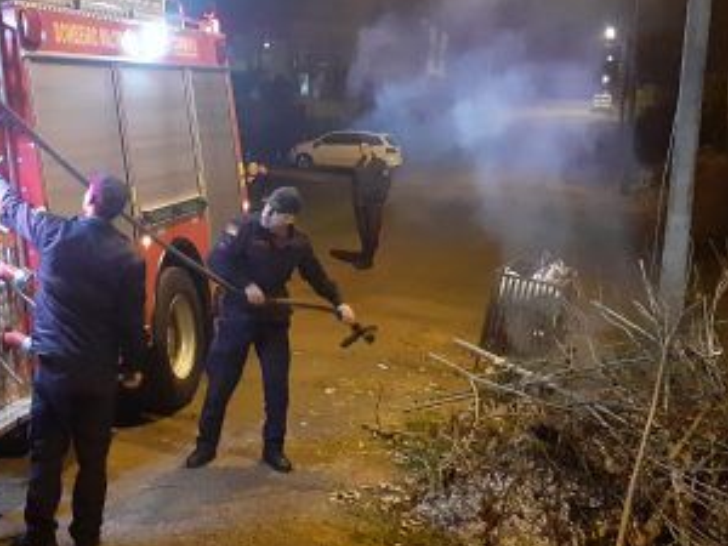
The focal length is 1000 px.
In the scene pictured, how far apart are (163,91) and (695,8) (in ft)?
12.2

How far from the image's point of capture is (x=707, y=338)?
192 inches

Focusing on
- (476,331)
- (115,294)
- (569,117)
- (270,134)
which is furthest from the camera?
(569,117)

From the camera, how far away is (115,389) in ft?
14.5

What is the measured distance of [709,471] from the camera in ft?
14.4

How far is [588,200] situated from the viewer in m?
20.6

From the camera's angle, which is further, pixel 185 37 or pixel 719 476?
pixel 185 37

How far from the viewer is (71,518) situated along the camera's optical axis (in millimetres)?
4776

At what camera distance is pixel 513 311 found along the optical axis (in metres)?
7.85

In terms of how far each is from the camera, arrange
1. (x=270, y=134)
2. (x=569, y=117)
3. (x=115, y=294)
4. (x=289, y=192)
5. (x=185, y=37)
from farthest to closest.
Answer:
(x=569, y=117), (x=270, y=134), (x=185, y=37), (x=289, y=192), (x=115, y=294)

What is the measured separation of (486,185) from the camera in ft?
78.7

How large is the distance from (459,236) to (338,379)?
28.0 feet

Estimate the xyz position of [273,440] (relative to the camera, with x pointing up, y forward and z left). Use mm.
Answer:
(-948, 5647, 518)

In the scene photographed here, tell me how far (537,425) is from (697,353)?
2.61 ft

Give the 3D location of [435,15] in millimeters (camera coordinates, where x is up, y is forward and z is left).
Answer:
(13772, 53765, -3788)

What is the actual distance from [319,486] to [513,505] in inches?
46.4

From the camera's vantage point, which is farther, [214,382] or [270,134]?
[270,134]

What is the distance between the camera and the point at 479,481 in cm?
490

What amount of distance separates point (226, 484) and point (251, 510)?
42cm

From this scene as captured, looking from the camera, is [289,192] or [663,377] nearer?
[663,377]

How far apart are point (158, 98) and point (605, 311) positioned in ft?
11.0

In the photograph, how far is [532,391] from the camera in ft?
16.3

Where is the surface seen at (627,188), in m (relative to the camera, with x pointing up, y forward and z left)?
(1.73, 20.87, -5.31)
